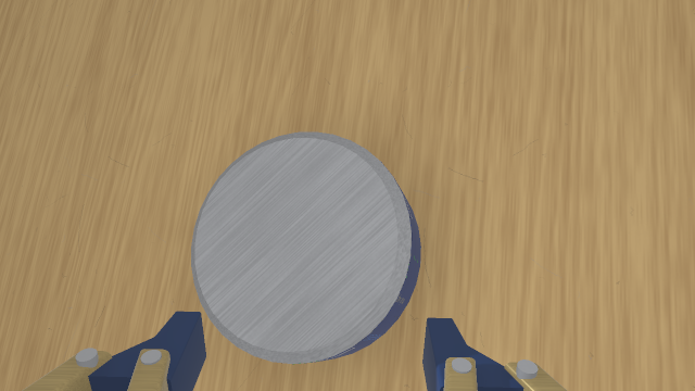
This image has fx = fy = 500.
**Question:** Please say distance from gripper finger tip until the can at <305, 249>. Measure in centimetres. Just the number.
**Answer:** 4.2

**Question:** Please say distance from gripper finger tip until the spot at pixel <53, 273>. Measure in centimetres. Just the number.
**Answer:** 17.0

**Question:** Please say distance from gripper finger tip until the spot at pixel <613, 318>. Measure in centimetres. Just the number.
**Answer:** 10.9

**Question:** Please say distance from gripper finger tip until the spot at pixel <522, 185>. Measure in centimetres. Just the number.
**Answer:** 10.6

